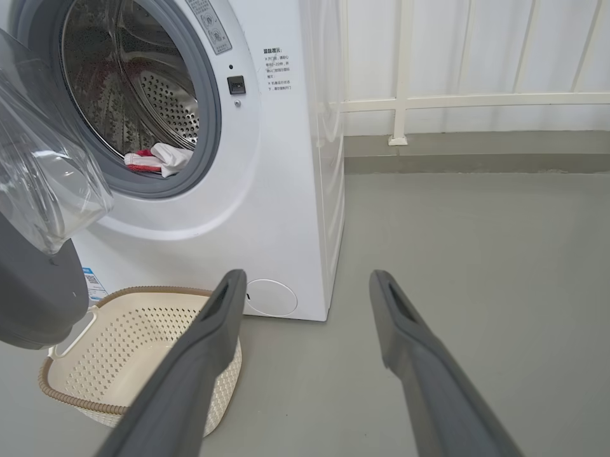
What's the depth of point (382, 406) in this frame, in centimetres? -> 51.0
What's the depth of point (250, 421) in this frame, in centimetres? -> 50.6
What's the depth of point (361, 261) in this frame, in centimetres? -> 83.7
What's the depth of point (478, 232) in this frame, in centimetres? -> 89.5
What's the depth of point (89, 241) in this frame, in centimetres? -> 63.4
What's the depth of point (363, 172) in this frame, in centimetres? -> 129.8
